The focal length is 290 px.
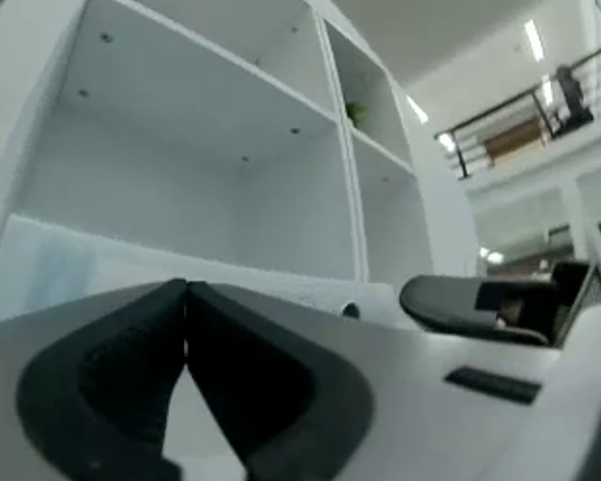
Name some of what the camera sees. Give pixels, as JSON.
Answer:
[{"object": "pale bluish panel", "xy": [74, 272]}]

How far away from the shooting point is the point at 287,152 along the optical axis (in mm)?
506

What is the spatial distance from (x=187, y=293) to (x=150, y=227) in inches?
14.71

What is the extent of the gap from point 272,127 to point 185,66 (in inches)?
6.96

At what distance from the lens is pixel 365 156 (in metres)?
0.554

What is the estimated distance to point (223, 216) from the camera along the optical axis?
539 millimetres

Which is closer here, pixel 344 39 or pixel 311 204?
pixel 311 204

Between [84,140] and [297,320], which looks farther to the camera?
[84,140]

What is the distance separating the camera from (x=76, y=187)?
13.13 inches

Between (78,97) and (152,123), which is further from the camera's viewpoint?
(152,123)

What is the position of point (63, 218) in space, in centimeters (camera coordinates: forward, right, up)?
(31.9, -31.8, 1.0)

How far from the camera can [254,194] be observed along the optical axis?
55.0cm

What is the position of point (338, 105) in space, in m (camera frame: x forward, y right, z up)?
(0.461, 0.072, 0.210)

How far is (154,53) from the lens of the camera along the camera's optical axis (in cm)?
25.5

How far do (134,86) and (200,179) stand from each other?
226 mm

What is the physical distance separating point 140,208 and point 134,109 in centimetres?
15.9

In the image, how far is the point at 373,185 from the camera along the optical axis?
694 mm

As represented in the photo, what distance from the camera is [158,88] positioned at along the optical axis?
12.38 inches
